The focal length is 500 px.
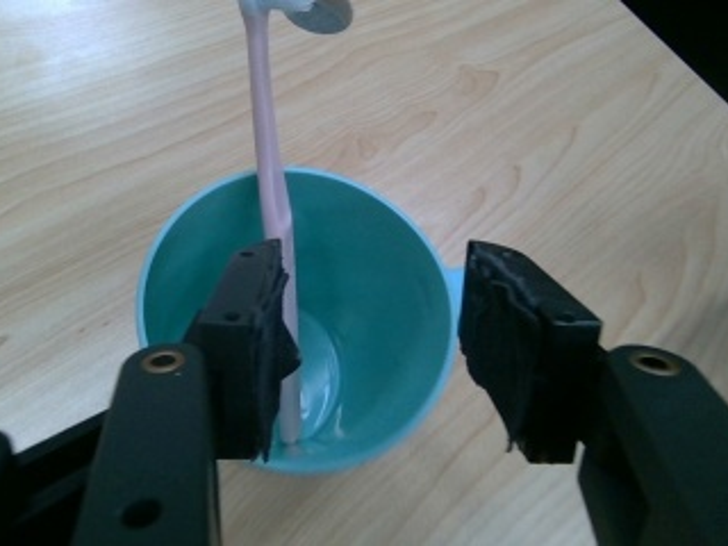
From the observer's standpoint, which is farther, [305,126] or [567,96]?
[567,96]

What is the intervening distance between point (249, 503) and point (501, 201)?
21.8cm

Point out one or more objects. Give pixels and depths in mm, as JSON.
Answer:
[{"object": "pale pink plastic toothbrush", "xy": [271, 171], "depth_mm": 141}]

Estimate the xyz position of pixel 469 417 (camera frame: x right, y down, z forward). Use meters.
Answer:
(0.051, 0.070, 0.244)

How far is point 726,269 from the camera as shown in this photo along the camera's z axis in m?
0.341

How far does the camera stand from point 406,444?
229 millimetres

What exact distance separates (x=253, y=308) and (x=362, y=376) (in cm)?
13.7

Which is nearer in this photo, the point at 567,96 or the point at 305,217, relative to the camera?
the point at 305,217

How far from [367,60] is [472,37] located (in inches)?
3.58

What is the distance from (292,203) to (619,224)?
0.251 m

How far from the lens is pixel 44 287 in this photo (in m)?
0.206

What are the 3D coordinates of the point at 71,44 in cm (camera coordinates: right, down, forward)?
(-16.1, -12.6, 25.9)

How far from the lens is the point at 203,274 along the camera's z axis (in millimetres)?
160

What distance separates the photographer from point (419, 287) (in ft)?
0.526

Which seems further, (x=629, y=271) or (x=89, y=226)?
(x=629, y=271)

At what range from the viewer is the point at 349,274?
0.190 metres

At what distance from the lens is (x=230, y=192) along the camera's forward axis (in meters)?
0.145

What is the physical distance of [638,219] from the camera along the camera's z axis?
1.100 ft
